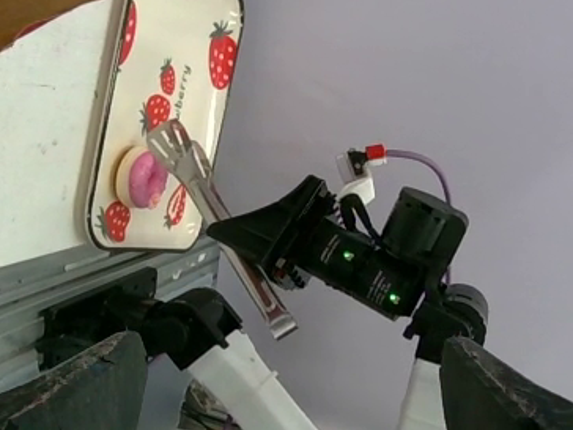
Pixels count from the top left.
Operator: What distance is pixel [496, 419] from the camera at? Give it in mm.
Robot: ~99 millimetres
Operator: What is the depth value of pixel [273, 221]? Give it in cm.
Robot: ~60.4 centimetres
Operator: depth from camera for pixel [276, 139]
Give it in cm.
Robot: ~92.1 centimetres
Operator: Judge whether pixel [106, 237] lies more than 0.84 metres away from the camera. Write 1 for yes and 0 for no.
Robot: 0
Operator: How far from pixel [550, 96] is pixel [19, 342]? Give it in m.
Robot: ~0.681 metres
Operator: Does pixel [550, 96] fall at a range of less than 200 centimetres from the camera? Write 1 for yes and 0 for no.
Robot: 1
